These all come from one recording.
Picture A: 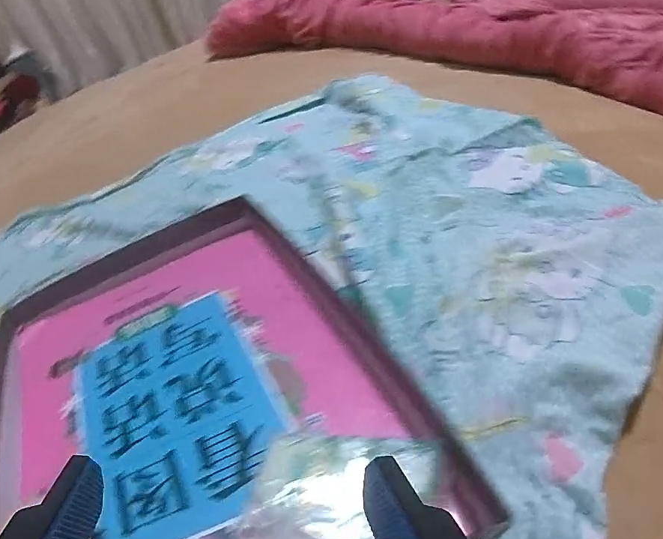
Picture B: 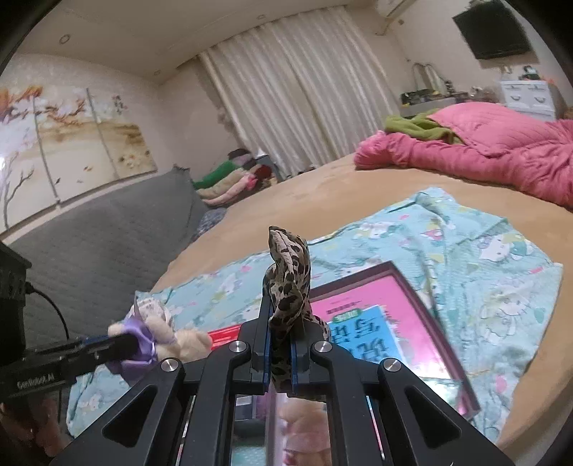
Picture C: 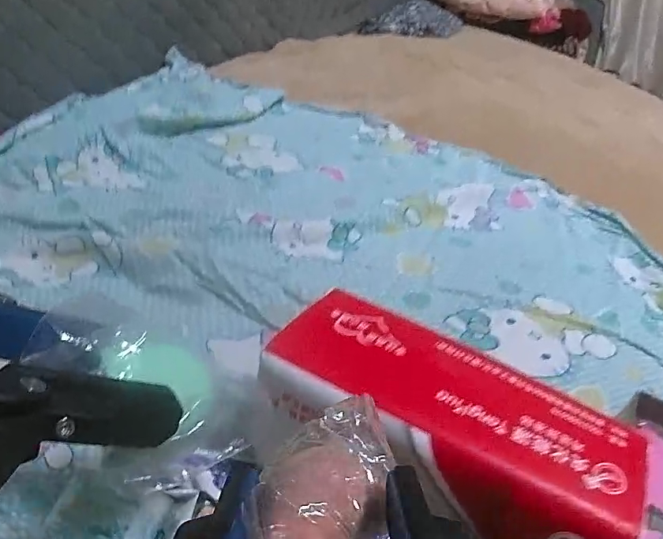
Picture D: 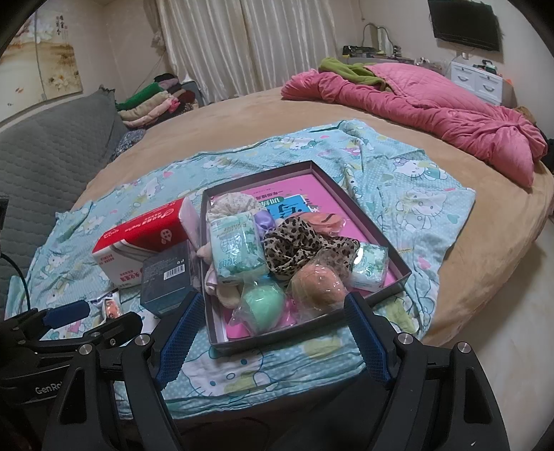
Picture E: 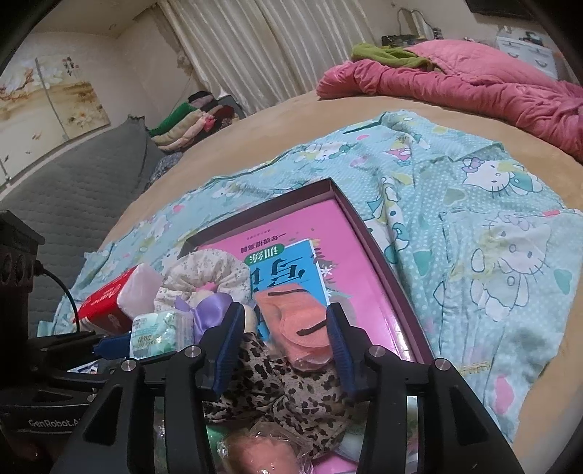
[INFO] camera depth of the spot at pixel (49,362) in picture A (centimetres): 28.7
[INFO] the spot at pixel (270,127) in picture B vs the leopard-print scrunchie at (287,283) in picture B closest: leopard-print scrunchie at (287,283) in picture B
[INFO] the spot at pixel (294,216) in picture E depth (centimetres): 29.0
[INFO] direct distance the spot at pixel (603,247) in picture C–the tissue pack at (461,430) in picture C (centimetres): 39.1
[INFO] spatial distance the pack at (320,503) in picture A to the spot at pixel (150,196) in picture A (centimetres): 43.3
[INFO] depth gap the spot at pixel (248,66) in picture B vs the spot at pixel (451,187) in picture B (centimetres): 166.0
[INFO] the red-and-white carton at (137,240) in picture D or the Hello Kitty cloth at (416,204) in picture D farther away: Hello Kitty cloth
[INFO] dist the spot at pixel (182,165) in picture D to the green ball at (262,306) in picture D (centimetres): 58.4
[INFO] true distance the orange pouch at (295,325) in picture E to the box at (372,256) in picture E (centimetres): 9.5
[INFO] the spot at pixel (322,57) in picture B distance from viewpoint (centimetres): 213.1
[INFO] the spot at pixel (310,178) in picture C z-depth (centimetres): 50.5
